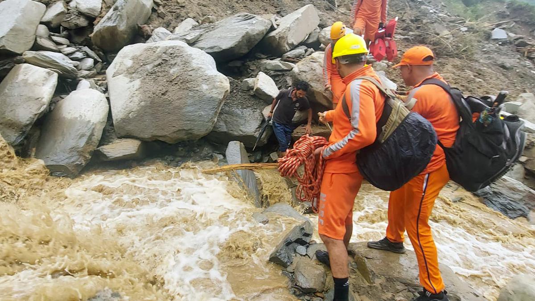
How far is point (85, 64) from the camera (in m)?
6.051
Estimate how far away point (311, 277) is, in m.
2.691
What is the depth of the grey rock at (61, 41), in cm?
612.9
